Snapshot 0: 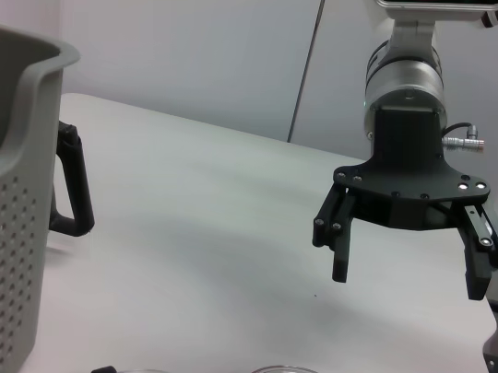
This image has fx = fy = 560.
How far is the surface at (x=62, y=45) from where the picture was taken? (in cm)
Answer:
Depth: 30.3 cm.
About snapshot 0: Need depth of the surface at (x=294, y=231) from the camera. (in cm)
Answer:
Depth: 59.2 cm.
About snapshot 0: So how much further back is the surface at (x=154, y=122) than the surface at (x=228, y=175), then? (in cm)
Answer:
Depth difference is 13.7 cm.
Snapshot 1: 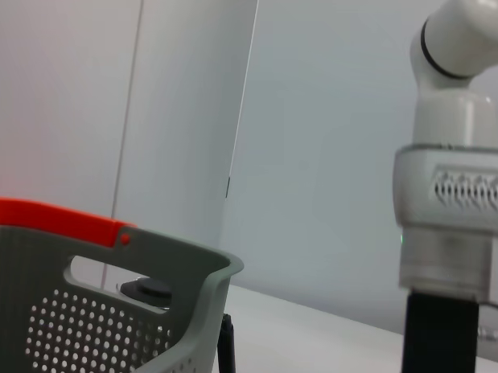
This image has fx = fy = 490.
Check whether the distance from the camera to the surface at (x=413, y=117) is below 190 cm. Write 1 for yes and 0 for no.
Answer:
1
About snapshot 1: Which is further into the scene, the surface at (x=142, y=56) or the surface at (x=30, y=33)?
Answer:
The surface at (x=142, y=56) is further away.
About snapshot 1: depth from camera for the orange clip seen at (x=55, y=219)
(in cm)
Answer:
That's 43.8 cm.
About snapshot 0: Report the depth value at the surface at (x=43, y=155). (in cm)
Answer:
Its depth is about 28.7 cm.
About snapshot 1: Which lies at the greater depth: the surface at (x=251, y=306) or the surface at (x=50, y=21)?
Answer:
The more distant is the surface at (x=251, y=306).
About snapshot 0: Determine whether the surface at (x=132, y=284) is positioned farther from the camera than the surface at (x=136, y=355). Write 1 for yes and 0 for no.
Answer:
1
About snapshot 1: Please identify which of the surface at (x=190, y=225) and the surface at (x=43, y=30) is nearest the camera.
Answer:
That's the surface at (x=43, y=30).
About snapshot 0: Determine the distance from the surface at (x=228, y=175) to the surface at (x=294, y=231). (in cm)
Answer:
Close to 14.5 cm.
